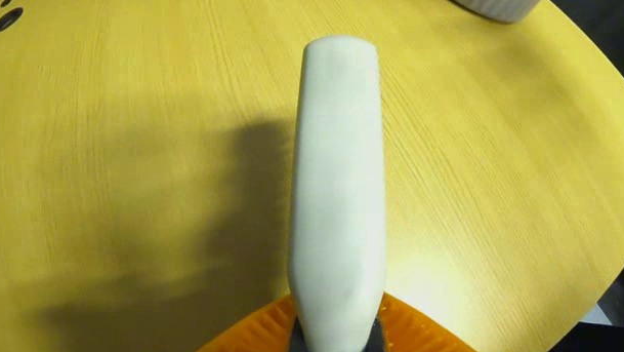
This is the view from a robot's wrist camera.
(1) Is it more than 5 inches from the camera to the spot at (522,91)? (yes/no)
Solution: yes
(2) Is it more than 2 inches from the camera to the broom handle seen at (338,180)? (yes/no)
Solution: yes
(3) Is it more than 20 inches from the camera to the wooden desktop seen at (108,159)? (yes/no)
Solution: no
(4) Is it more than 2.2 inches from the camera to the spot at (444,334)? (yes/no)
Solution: yes
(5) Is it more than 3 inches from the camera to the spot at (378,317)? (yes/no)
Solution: yes
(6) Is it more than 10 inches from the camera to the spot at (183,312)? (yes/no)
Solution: no
